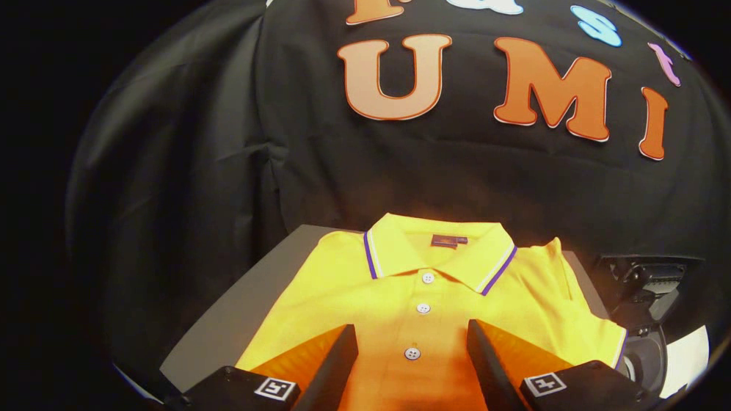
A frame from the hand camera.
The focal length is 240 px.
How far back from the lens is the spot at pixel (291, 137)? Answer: 75.6 cm
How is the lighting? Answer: The lower middle is brightly lit with a warm orange glow, while the edges are very dark.
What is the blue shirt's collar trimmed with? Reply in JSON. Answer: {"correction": "The shirt is yellow, not blue", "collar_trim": "purple and white stripes"}
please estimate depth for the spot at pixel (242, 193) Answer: 69.8 cm
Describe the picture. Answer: A gripper's two fingers reach over a yellow polo shirt laid on a dark grey surface, with a black cloth behind it bearing colourful letters, including a large "UMI".
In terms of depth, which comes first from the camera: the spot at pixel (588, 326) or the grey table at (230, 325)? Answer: the spot at pixel (588, 326)
